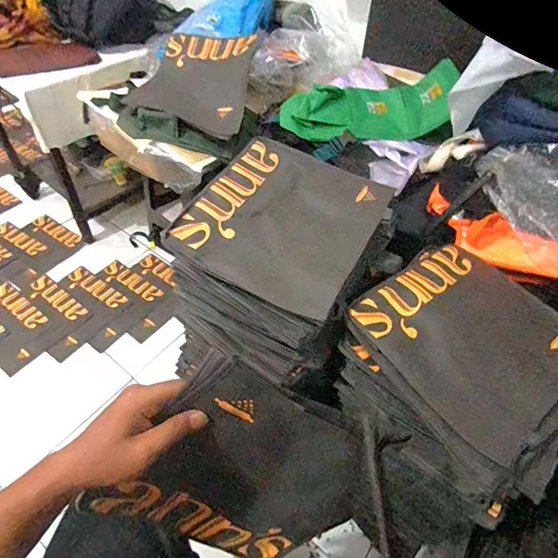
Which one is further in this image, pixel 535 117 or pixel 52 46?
pixel 52 46

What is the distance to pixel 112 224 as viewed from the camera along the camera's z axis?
1631 millimetres

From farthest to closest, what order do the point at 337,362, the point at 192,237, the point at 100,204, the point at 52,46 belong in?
the point at 100,204 > the point at 52,46 > the point at 337,362 > the point at 192,237

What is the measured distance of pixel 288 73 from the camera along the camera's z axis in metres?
1.004

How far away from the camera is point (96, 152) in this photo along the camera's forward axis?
1.654m

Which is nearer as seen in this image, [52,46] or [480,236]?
[480,236]

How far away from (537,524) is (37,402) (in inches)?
54.41

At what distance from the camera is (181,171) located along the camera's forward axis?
0.947m

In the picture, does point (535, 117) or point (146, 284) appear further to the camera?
point (146, 284)

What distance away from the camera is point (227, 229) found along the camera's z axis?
57.8cm

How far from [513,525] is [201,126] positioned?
1114mm

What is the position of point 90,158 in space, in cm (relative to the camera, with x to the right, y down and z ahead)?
(-84.4, -54.0, 166.8)

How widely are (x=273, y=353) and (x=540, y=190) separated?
1.616ft

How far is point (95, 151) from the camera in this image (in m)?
1.661

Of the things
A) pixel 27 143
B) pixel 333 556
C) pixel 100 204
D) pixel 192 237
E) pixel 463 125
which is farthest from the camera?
pixel 27 143

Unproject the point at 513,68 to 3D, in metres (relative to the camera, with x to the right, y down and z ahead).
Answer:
(0.359, -0.323, 0.572)

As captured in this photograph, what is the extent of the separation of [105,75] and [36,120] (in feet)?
0.882

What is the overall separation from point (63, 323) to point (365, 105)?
120.9cm

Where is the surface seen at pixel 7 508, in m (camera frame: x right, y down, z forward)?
(-0.216, 0.183, 0.297)

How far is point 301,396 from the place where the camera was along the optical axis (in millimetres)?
647

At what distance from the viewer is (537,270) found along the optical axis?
630 millimetres

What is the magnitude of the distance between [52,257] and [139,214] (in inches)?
15.47

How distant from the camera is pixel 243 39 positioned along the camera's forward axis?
978 mm
